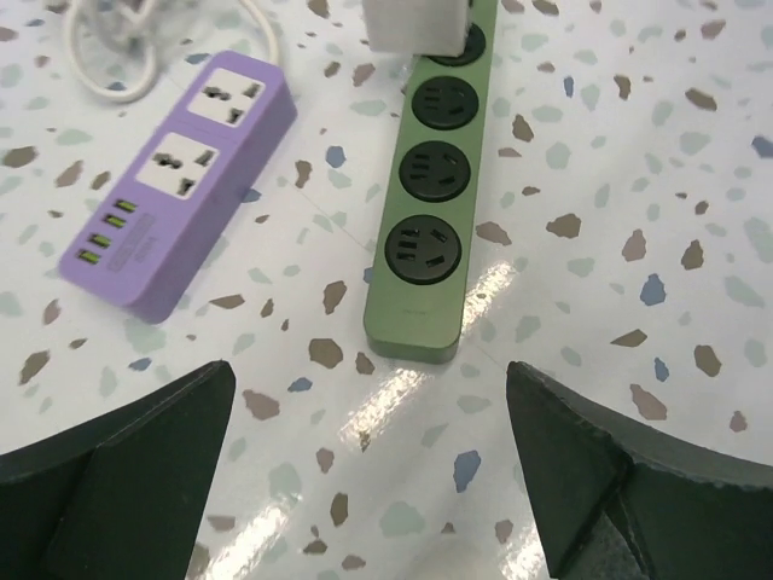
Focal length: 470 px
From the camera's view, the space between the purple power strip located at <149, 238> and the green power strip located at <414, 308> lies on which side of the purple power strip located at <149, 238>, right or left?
Right.
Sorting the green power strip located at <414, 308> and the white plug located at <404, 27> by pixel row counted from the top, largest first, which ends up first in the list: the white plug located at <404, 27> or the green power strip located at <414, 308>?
The green power strip.
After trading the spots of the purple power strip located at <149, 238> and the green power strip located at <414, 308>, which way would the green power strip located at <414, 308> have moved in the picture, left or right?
Left.
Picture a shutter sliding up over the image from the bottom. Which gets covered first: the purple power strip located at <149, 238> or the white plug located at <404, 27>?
The purple power strip.
